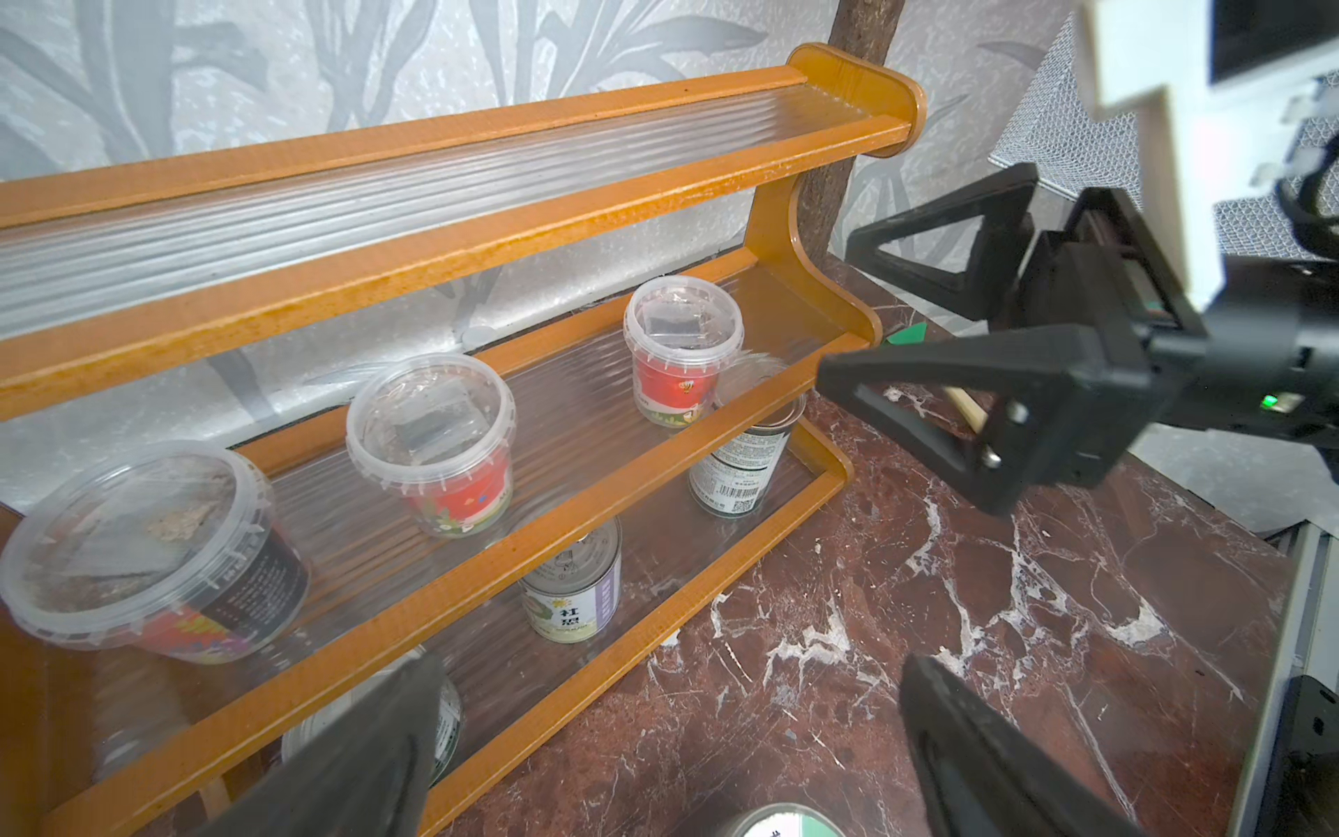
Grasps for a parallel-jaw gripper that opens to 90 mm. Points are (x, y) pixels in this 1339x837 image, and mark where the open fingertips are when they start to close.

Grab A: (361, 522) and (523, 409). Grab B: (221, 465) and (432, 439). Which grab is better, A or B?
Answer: A

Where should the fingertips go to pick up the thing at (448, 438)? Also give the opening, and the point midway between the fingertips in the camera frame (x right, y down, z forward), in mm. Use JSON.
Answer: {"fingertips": [[345, 495], [536, 423]], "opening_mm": 90, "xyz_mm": [-108, 18, 232]}

